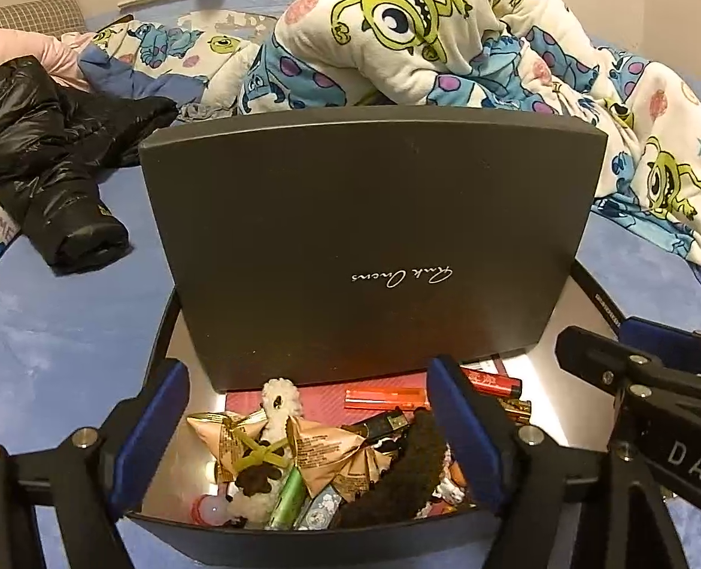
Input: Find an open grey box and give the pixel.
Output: (307, 541)
